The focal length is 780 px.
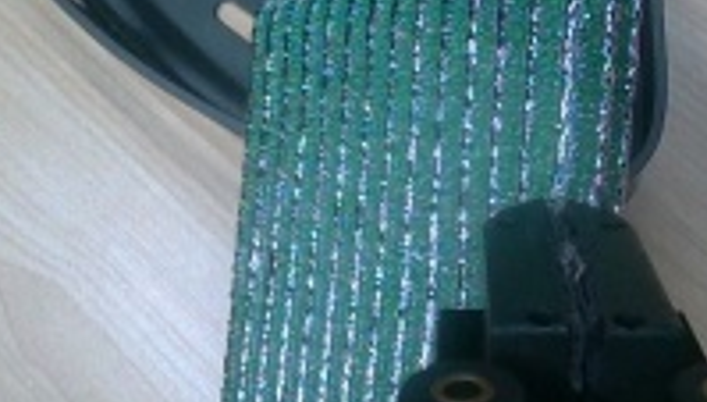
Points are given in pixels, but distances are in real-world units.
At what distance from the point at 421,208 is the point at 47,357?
6.36 inches

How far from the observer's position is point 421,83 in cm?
14.0

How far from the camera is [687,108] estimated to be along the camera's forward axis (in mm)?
218

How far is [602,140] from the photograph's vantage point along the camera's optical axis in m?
0.110

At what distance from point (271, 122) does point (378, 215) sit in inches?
1.55

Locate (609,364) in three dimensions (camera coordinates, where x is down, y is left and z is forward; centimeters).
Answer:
(1.6, -2.6, 7.4)

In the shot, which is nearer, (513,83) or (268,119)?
(513,83)

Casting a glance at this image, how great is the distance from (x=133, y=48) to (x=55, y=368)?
4.00 inches

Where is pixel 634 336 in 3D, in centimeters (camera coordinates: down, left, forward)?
(1.4, -2.8, 7.4)

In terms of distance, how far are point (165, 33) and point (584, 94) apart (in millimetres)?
179

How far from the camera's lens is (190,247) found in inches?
9.74

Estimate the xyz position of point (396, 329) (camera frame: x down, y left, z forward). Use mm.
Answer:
(23, -8, 140)

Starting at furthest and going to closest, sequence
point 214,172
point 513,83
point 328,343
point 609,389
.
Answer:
1. point 214,172
2. point 328,343
3. point 513,83
4. point 609,389

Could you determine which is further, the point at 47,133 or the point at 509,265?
the point at 47,133

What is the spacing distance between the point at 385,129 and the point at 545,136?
0.037 meters

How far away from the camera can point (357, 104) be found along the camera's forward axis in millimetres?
154

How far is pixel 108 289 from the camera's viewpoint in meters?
0.251

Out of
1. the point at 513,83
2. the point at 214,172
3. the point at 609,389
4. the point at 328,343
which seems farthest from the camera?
the point at 214,172

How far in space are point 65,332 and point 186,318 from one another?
39mm

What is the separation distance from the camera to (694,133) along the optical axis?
0.708 ft

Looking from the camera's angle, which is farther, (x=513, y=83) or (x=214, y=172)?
(x=214, y=172)

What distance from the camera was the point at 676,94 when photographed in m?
0.219

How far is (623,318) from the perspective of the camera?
3.04 inches
